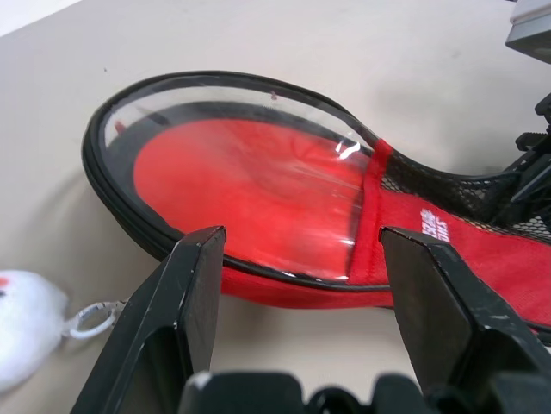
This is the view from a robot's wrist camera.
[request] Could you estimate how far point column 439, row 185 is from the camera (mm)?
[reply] approx. 205 millimeters
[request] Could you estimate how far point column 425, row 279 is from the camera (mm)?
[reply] approx. 74 millimeters
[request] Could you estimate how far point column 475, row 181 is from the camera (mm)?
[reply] approx. 202 millimeters
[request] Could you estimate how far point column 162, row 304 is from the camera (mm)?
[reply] approx. 63 millimeters
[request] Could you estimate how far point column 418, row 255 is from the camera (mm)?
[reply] approx. 80 millimeters
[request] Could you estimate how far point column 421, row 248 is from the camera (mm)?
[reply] approx. 80 millimeters
